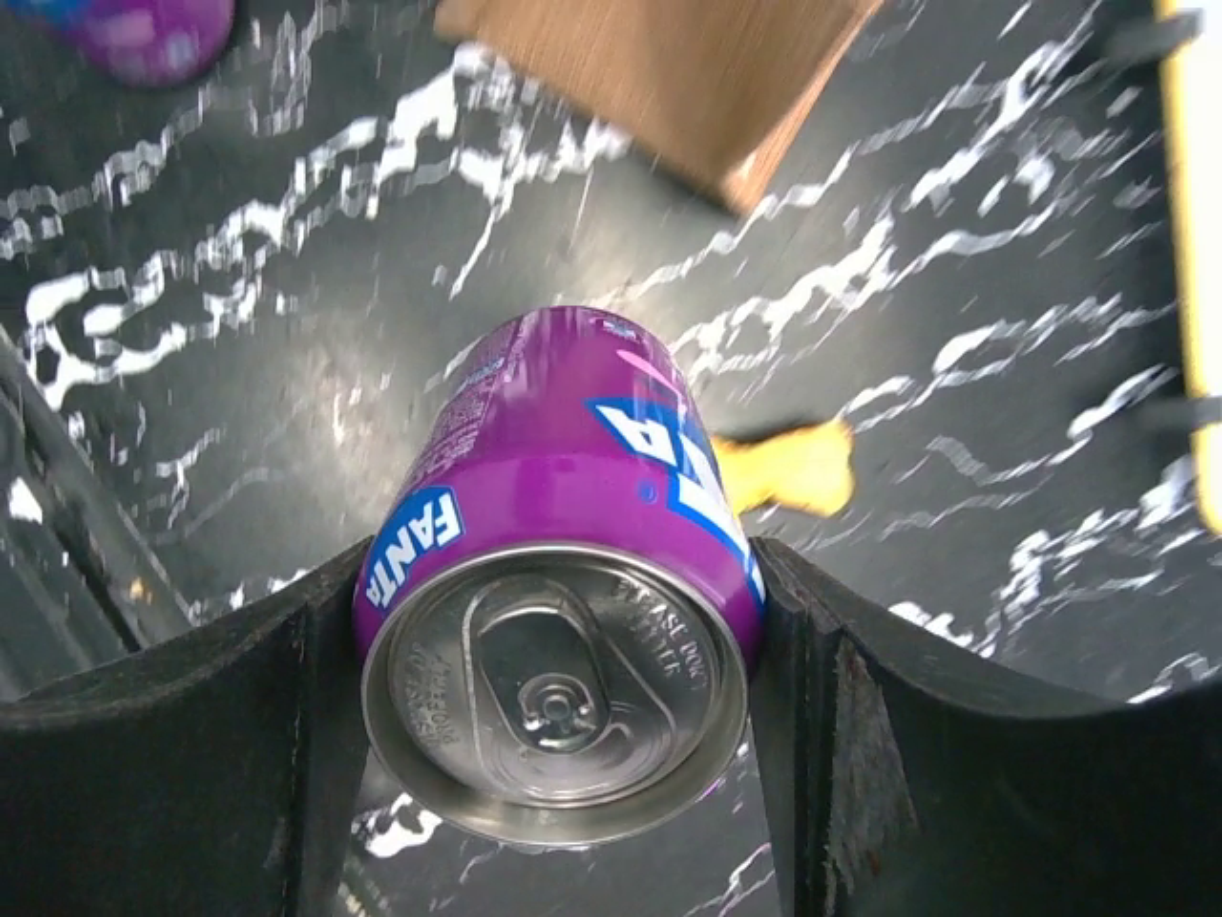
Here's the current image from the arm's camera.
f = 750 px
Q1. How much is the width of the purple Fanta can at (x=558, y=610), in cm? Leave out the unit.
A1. 6

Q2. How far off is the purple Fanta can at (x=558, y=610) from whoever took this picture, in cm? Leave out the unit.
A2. 10

